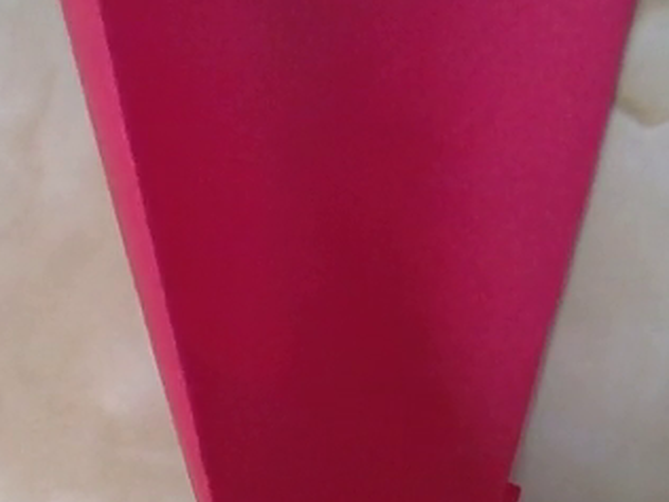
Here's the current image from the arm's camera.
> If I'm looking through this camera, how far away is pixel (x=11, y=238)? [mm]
137
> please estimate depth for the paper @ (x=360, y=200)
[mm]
111
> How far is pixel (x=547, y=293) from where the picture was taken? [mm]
103
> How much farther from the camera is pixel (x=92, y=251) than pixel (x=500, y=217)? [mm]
23
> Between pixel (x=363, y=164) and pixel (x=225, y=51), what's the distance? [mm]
27
